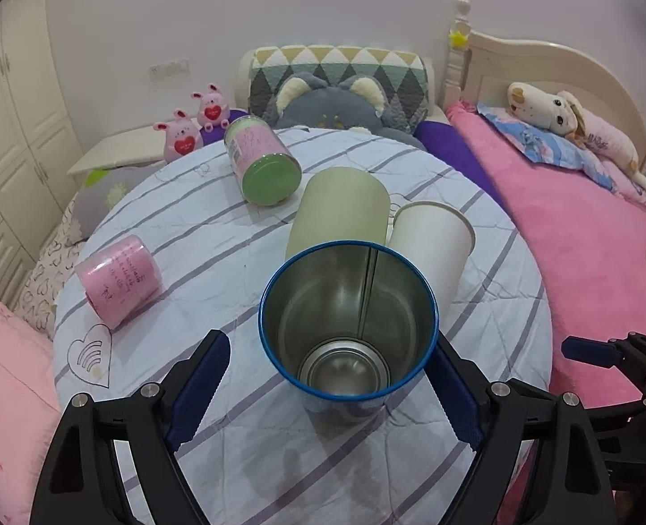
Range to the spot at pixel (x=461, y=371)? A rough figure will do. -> The spot at pixel (x=461, y=371) has a depth from the camera of 79 mm.
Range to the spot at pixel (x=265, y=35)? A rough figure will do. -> The spot at pixel (x=265, y=35) has a depth from the camera of 828 mm.
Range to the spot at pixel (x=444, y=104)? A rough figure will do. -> The spot at pixel (x=444, y=104) has a depth from the camera of 946 mm.
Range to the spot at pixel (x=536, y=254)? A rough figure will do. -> The spot at pixel (x=536, y=254) has a depth from the camera of 464 mm.
